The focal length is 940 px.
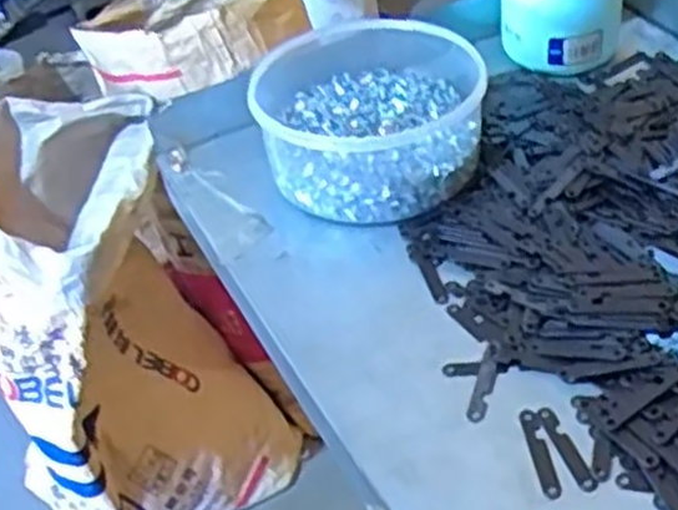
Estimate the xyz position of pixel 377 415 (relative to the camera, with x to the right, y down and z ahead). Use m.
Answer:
(0.020, 0.082, 0.480)

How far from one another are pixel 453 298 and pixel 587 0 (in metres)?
0.268

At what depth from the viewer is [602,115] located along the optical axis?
0.649 metres

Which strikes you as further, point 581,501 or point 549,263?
point 549,263

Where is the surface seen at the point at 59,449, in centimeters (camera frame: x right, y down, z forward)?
(-34.2, 24.0, 119.5)

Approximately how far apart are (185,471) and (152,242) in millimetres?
434

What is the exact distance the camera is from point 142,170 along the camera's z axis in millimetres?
1229

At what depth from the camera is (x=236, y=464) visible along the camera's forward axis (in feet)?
4.673

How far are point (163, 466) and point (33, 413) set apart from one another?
0.784 feet

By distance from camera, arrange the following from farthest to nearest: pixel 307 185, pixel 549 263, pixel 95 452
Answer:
pixel 95 452
pixel 307 185
pixel 549 263

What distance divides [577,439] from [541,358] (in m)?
0.053

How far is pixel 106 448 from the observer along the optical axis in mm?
1307

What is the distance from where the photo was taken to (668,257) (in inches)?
20.25

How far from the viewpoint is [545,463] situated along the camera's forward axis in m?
0.439

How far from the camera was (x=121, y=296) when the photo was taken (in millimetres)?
1311

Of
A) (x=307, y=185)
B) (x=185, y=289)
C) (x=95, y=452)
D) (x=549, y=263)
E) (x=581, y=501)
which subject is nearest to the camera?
(x=581, y=501)

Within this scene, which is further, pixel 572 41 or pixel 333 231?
pixel 572 41

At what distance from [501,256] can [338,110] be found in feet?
0.539

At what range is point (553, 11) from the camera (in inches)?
26.20

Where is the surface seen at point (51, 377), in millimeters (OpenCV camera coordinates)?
(-334, 144, 1141)

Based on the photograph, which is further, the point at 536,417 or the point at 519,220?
the point at 519,220

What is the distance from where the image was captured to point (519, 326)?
501mm

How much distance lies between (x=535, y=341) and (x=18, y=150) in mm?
986
